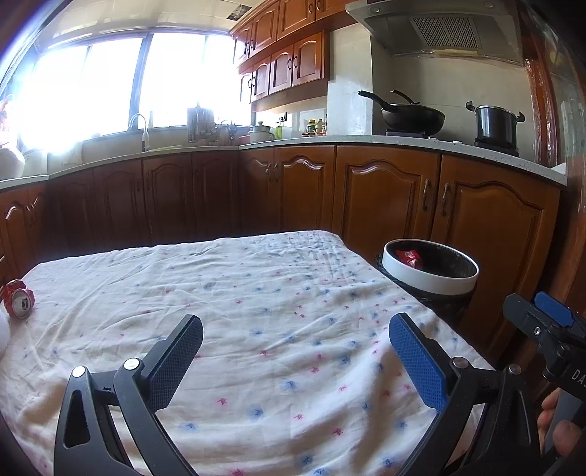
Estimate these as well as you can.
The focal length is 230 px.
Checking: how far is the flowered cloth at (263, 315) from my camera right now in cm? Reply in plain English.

27.0 cm or so.

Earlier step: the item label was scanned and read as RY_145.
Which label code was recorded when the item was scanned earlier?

RY_145

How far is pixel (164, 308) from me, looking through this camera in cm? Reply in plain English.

26.3 cm, roughly.

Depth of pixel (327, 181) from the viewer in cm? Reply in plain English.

98.5 cm from the camera.

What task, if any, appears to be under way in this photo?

Unclear; the central gripper is empty

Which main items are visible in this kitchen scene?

Table, cabinets, wok, pot, bin, windows

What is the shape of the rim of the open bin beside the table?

Round

